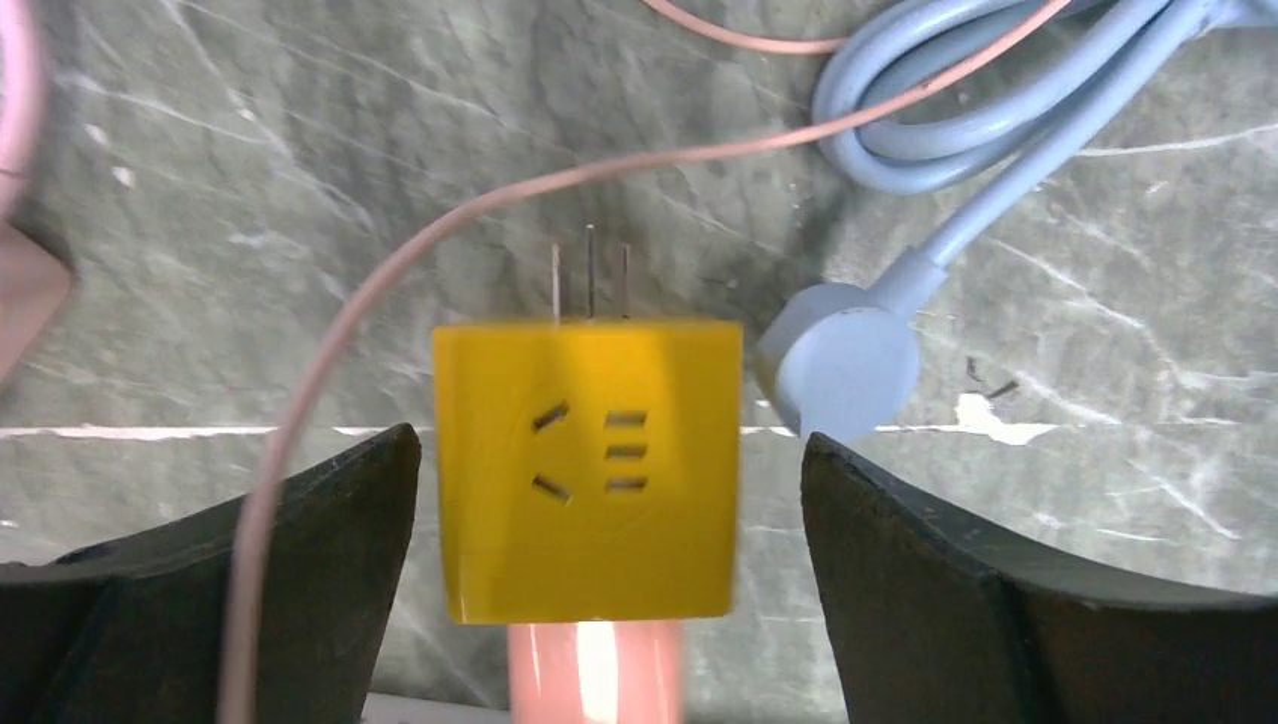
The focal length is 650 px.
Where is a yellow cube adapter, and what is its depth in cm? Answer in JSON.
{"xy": [588, 421], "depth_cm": 12.2}
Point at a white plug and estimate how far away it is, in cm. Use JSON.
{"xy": [837, 355], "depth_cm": 14.8}
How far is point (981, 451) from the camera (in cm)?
19.8
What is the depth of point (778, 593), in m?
0.21
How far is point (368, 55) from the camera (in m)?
0.16
